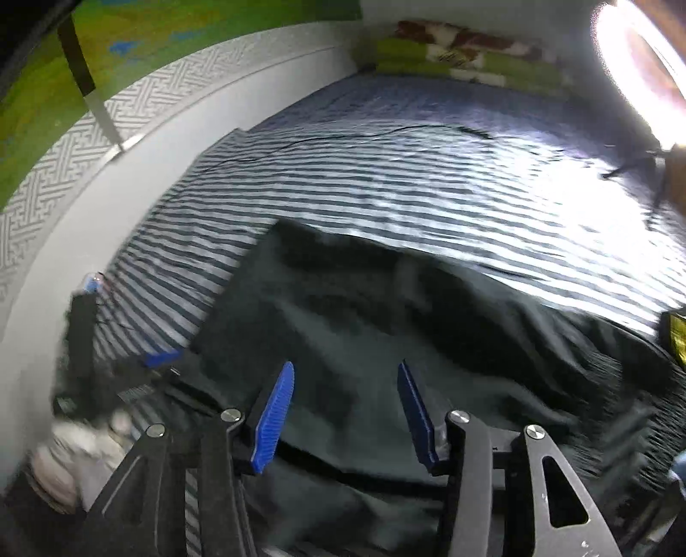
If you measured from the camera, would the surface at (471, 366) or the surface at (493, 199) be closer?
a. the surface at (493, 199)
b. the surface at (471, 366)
b
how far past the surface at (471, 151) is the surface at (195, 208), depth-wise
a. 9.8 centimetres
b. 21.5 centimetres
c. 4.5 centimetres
a
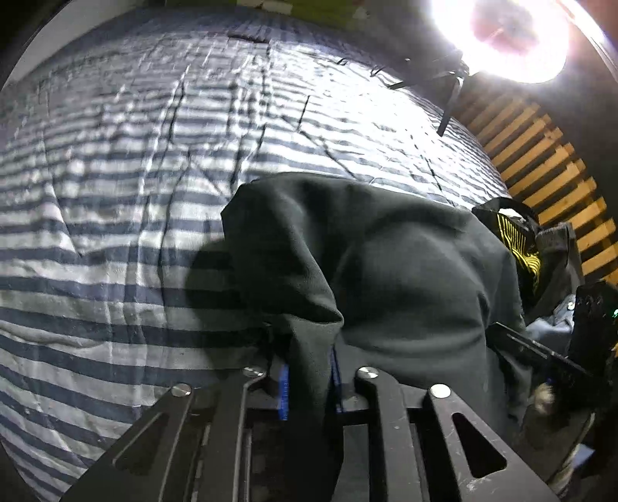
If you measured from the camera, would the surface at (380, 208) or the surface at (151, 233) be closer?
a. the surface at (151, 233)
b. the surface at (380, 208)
a
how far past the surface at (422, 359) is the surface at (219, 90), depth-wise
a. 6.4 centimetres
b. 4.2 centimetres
a
